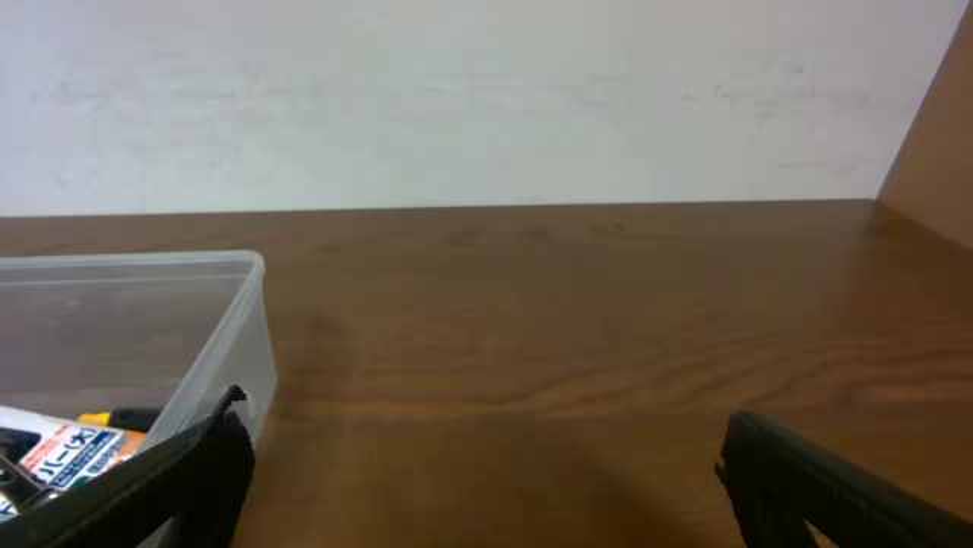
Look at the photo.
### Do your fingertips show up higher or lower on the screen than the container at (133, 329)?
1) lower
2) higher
1

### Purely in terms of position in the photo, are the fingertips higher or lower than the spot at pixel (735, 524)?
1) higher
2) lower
1

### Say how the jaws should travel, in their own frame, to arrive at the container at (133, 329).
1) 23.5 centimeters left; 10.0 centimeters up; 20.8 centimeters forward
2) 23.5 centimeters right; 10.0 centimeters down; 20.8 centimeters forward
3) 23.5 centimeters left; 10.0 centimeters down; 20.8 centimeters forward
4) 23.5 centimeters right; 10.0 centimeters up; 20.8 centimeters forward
3

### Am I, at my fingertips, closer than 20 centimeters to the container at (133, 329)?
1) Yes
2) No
2

